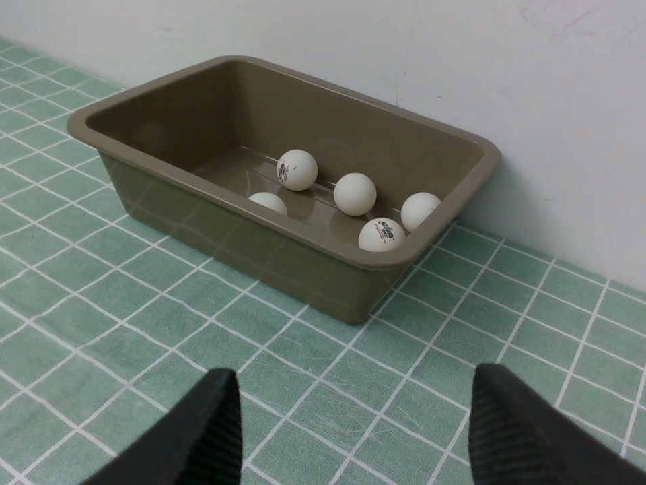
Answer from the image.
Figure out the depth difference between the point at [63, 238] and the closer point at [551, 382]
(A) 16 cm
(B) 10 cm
B
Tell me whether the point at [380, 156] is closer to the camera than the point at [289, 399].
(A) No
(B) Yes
A
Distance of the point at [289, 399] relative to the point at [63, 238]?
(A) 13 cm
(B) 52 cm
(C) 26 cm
C
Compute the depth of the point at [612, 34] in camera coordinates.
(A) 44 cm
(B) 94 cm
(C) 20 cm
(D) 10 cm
A
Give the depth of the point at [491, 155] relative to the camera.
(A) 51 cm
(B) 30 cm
A
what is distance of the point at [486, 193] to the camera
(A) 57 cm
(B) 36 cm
A
